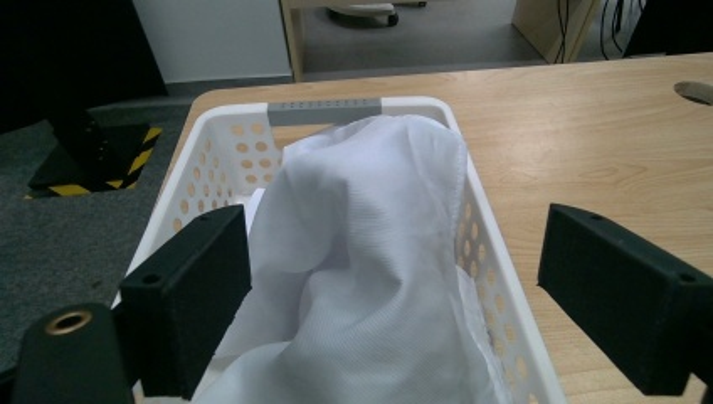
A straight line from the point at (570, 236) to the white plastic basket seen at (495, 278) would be 3.3 inches long.
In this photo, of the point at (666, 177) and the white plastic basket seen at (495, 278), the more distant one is the point at (666, 177).
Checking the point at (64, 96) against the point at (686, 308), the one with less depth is the point at (686, 308).
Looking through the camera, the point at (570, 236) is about 3.4 inches away.
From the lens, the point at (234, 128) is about 10.1 inches away.
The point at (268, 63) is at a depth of 56.4 inches.
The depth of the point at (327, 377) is 3.5 inches.
